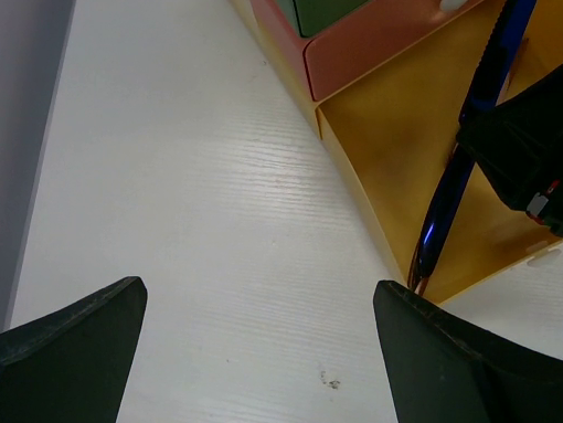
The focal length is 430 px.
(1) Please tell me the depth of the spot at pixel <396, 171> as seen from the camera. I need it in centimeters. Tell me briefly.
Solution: Seen from the camera, the spot at pixel <396, 171> lies at a depth of 34.2 cm.
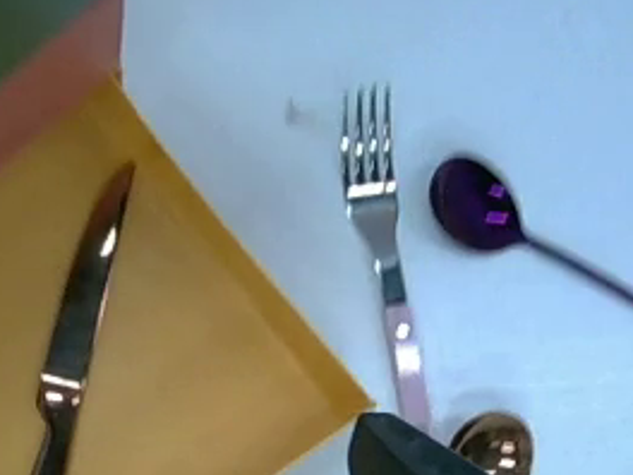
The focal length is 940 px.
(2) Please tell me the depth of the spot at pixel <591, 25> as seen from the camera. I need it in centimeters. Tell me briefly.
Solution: Seen from the camera, the spot at pixel <591, 25> lies at a depth of 49.0 cm.
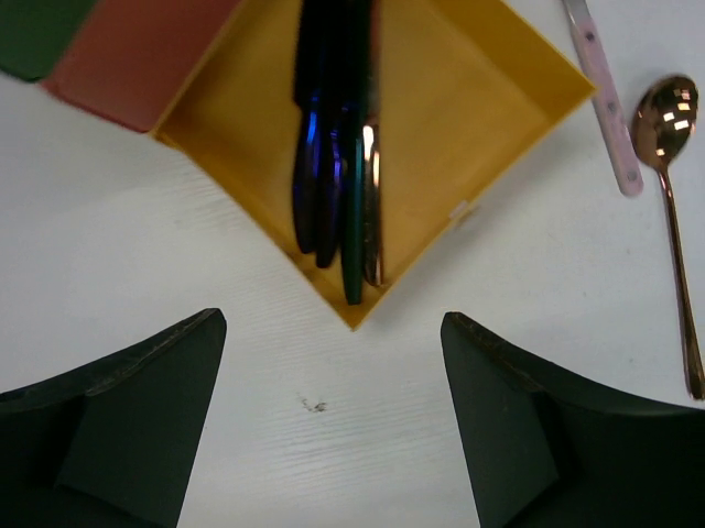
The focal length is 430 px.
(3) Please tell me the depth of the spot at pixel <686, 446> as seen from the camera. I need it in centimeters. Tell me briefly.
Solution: Seen from the camera, the spot at pixel <686, 446> lies at a depth of 4.6 cm.
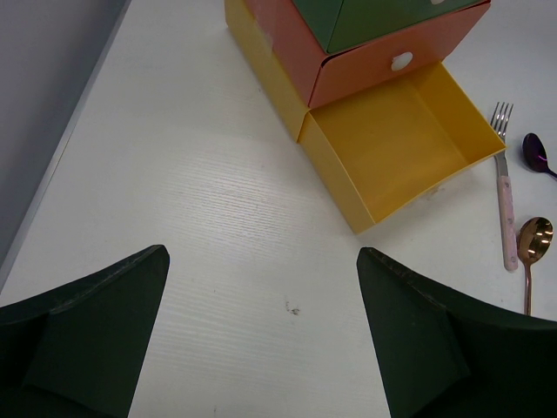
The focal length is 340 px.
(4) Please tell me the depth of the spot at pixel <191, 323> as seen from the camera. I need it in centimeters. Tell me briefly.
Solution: Seen from the camera, the spot at pixel <191, 323> lies at a depth of 33.5 cm.
